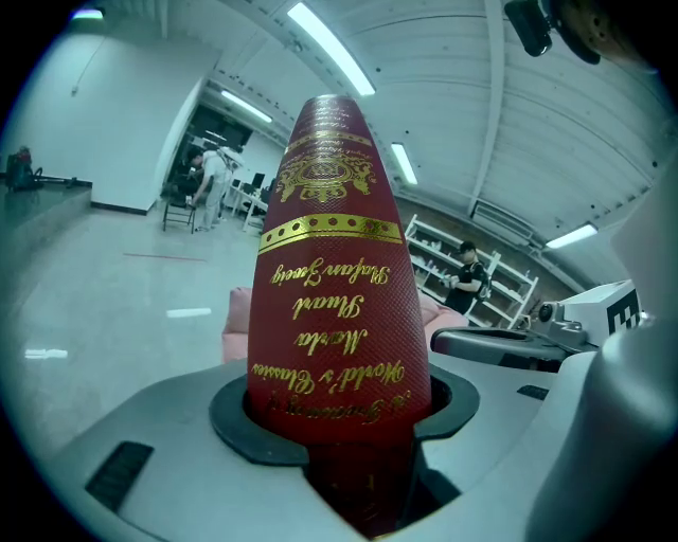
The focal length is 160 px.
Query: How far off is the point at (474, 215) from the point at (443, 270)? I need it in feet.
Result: roughly 4.6 feet
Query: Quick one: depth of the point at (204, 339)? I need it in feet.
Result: roughly 2.7 feet
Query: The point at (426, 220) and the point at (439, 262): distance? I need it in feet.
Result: roughly 3.7 feet
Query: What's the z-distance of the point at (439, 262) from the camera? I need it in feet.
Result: roughly 10.9 feet
